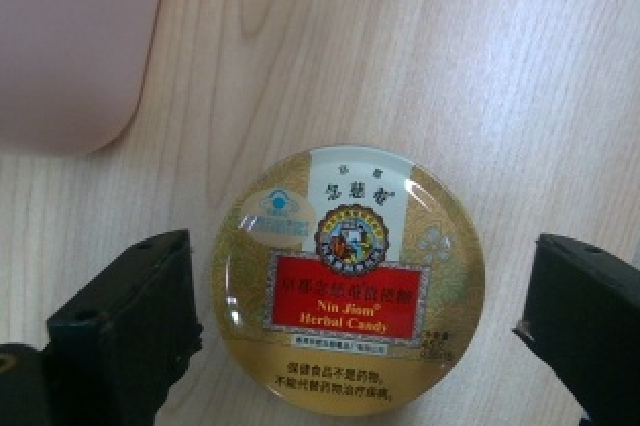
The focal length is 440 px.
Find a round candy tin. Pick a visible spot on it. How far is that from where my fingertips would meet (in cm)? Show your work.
Where the fingertips would meet: at (357, 274), depth ≈ 11.4 cm
Round candy tin: at (347, 270), depth ≈ 11.2 cm
Forward = object depth − fingertip depth = 11.2 − 11.4 = -0.2 cm
Right of the fingertips ≈ -0.3 cm
Down from the fingertips ≈ -0.1 cm
Straight-line distance = √(forward² + right² + down²) = √((-0.2)² + (-0.3)² + (-0.1)²) = 0.4 cm
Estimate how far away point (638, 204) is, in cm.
13.0
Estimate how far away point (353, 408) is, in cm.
11.6
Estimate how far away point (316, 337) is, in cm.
11.4
